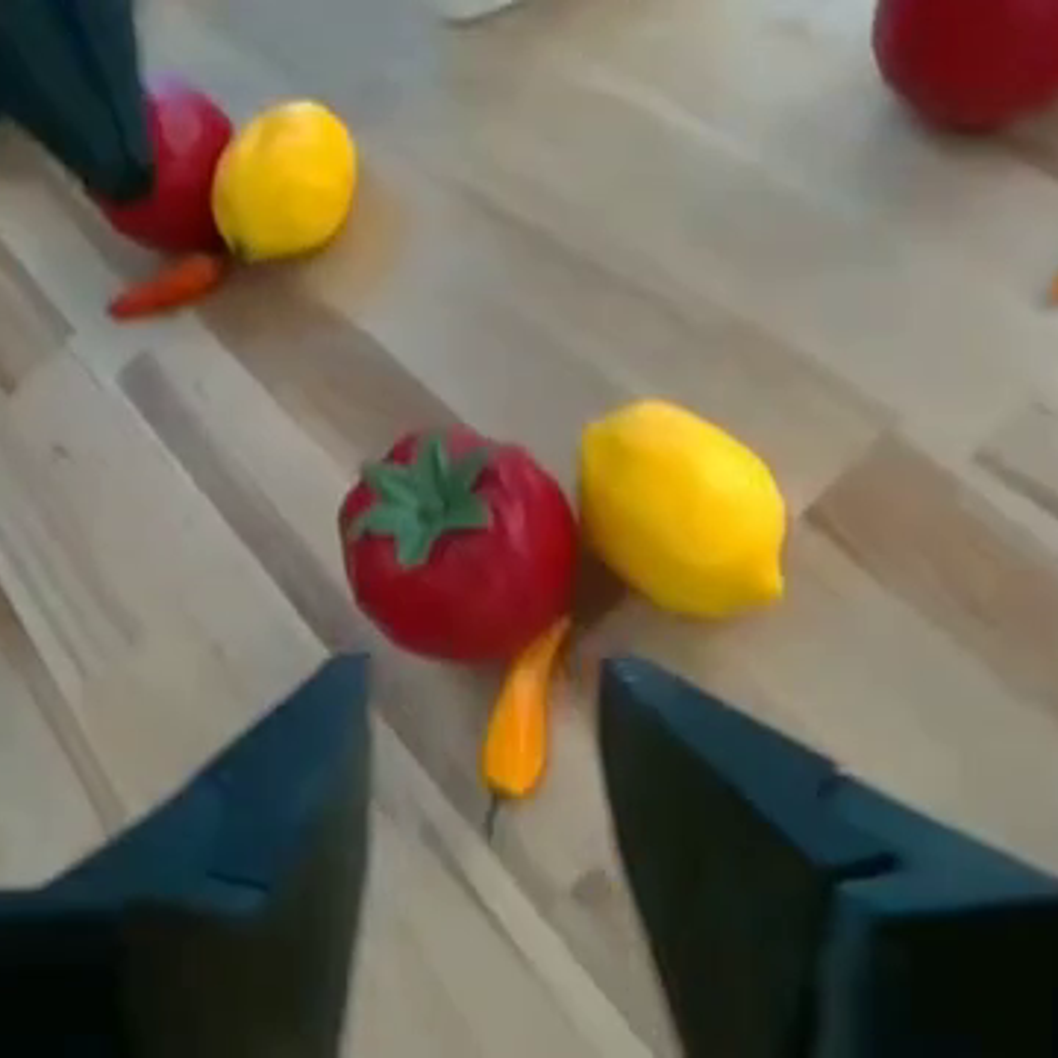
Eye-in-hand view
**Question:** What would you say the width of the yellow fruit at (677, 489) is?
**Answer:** It's about 0.053 m across.

